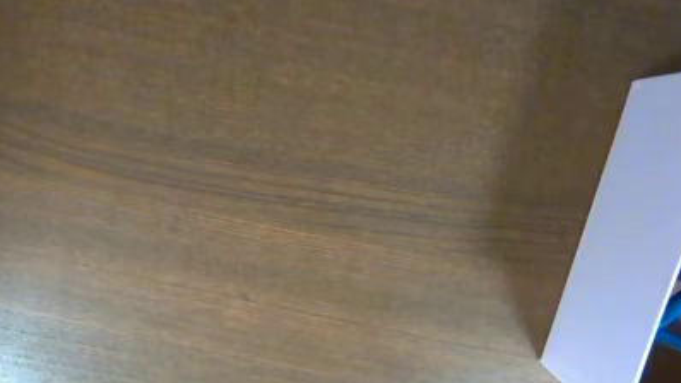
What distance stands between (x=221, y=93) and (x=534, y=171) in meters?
0.207

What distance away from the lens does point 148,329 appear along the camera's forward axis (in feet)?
1.210

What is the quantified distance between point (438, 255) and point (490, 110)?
9.8 cm

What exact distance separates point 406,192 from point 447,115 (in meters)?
0.055

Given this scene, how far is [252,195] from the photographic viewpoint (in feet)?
1.200

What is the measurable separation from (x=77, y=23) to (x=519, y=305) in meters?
0.345

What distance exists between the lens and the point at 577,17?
369 mm

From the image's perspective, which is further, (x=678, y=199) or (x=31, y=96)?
(x=31, y=96)

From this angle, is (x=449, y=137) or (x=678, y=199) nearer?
(x=678, y=199)

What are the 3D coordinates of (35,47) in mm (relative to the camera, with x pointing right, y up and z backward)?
(-201, 96, -348)

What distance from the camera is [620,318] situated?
319mm

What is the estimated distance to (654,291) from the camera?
11.78 inches

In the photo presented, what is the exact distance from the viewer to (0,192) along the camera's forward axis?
1.162 feet

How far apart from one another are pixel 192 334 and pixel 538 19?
30.2cm

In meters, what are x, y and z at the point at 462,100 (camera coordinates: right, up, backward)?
(0.076, 0.057, -0.369)

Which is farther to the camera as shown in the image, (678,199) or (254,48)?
(254,48)

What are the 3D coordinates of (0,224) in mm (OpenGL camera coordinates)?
(-235, -22, -356)

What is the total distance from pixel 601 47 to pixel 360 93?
0.491ft

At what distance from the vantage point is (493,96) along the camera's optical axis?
14.57 inches

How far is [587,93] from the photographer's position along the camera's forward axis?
0.374 m

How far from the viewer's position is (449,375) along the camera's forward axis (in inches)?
15.15
